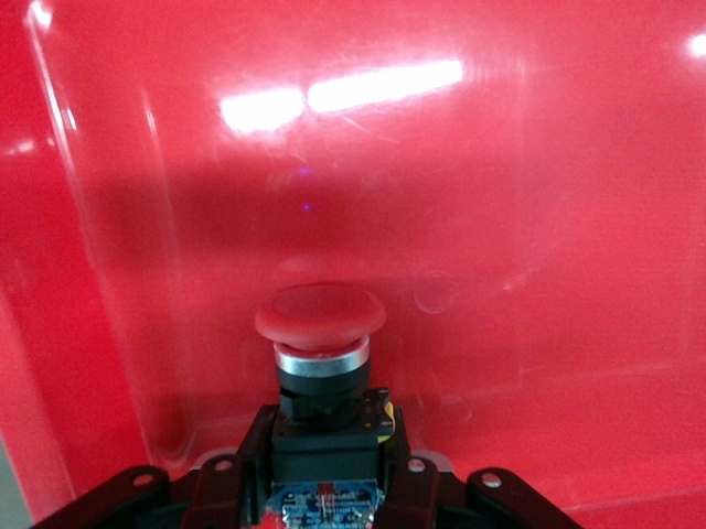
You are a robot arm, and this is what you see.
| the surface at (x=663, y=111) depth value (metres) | 0.144 |
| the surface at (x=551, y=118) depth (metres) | 0.142 |
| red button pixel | (x=319, y=331) |
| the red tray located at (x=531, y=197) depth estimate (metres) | 0.148 |
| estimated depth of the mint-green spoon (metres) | no mint-green spoon visible |
